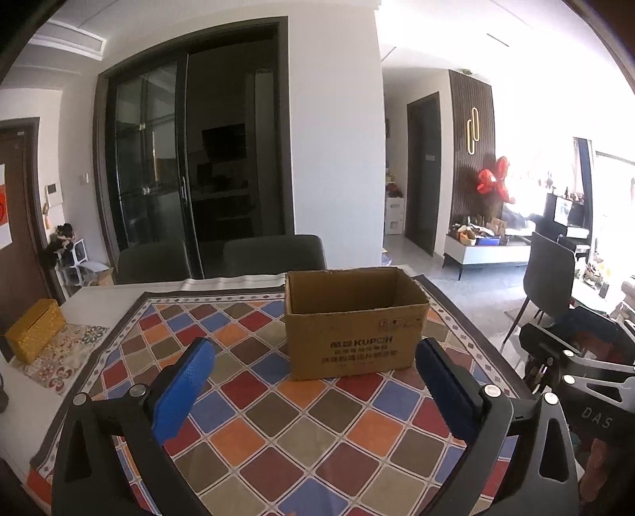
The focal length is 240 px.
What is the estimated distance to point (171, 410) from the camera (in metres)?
0.068

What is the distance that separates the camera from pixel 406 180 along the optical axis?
10.834ft

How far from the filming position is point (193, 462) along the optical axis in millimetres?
244

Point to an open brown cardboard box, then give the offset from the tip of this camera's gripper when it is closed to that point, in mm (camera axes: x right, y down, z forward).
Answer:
[353,322], offset (59, 43, 227)

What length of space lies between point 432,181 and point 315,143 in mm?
2175

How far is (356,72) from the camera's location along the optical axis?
1153 millimetres

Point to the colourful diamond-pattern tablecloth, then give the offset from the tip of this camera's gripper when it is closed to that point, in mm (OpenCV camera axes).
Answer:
(278, 429), offset (-56, 211, 187)

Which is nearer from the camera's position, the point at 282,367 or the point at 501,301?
the point at 282,367

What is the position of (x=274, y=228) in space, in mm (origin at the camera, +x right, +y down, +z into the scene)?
(-282, -295, 1698)

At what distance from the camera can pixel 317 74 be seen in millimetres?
1142

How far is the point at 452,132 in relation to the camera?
2.007m

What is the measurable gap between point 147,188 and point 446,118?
2.978m

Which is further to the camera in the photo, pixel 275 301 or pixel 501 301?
pixel 501 301

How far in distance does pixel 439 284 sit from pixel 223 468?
2.395 metres

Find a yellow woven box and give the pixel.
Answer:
(34,335)

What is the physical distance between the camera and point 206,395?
0.368 m

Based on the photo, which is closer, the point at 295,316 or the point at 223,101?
the point at 295,316

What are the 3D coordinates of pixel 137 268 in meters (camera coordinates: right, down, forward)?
(-0.759, -0.009, 0.845)

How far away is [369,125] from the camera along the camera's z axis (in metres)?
1.312

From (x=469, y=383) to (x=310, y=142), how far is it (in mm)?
1501
